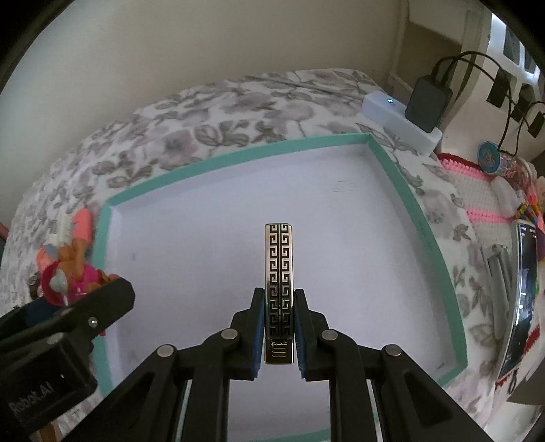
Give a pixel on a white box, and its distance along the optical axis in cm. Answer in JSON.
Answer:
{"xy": [392, 116], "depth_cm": 20.5}

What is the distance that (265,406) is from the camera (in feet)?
0.383

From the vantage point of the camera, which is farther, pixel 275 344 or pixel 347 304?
pixel 347 304

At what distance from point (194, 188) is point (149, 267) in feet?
0.291

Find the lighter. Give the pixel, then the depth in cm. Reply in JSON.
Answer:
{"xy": [279, 272], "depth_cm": 12.1}

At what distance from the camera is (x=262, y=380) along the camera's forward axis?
12.6 centimetres

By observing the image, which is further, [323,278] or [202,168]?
[202,168]

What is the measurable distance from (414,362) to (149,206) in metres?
0.248

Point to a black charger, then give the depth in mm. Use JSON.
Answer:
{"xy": [427, 105], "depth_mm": 154}

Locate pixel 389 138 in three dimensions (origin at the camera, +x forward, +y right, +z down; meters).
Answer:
(0.217, 0.145, -0.130)

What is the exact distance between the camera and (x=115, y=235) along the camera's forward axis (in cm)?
18.4

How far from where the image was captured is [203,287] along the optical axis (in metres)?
0.157

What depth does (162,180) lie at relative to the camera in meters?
0.178

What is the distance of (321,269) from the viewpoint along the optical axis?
156mm

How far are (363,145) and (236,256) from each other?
166 millimetres

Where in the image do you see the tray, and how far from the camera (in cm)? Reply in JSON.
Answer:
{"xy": [385, 160], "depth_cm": 16.9}

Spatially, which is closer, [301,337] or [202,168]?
[301,337]

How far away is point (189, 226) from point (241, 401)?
15.5cm

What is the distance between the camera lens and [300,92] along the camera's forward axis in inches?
10.53

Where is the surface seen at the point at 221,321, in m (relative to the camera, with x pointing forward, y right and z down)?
(0.145, -0.041, 0.062)

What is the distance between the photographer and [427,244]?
0.461ft
